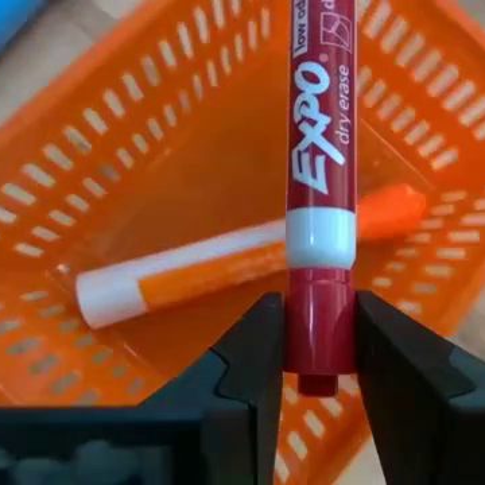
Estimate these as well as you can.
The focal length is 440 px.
Query: The red Expo marker at (319, 202) is the target. How far do I shift sideways and vertically to align? Measure in mm. Return JSON. Use signs: + is right and up.
Result: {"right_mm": -2, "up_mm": 27}
Query: Per the end effector's camera, does it need to go up or down to point at the orange slotted basket at (58, 162)? Return JSON.
Result: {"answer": "up"}
Query: How much do the fingers need to go left or right to get in line with the orange slotted basket at (58, 162)? Measure in mm. Return JSON. Positive means right.
Result: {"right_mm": -73}
Query: sideways offset the orange marker at (247, 256) vs gripper
Measure in mm. Return JSON. Positive means right.
Result: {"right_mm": -23}
Query: Operator question: is the orange-and-white marker at (220, 263) on the right of the gripper? Return JSON.
Result: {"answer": false}
